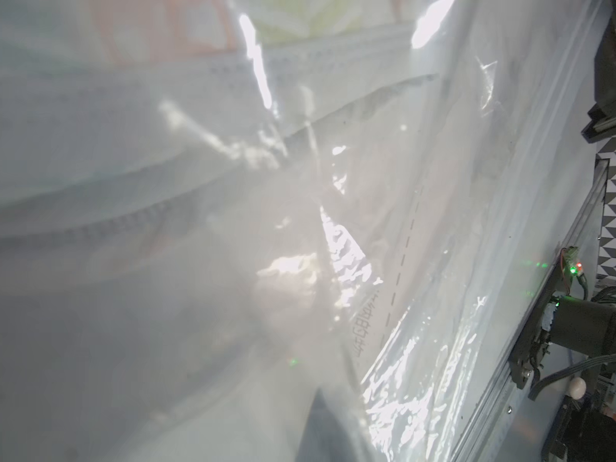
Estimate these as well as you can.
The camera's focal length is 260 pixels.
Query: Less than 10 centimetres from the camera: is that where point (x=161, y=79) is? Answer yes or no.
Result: yes
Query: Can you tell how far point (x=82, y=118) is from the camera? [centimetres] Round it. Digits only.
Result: 7
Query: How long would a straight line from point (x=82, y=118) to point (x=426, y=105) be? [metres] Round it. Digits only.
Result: 0.14
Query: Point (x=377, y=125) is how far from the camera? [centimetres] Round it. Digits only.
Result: 12
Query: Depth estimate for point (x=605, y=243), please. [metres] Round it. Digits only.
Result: 0.50
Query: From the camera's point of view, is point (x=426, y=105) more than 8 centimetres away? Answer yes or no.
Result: yes
